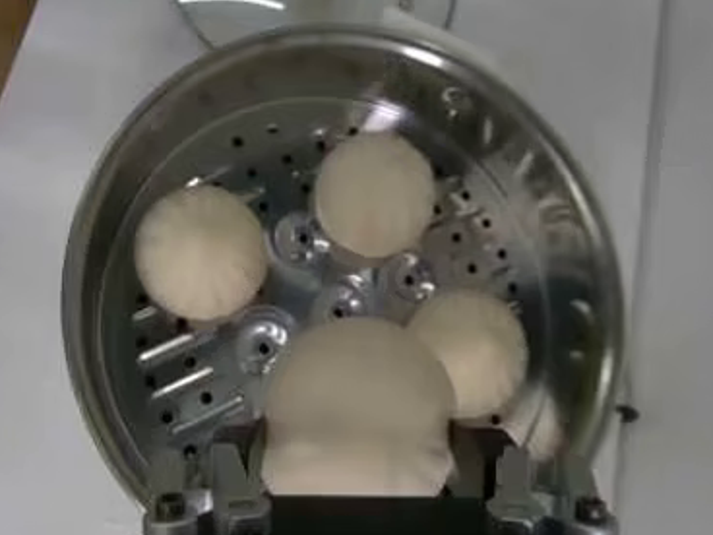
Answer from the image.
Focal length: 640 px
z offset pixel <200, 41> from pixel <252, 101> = 18.5 centimeters
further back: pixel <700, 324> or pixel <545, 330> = pixel <700, 324>
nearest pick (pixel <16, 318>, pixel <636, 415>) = pixel <16, 318>
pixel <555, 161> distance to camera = 37.5 centimeters
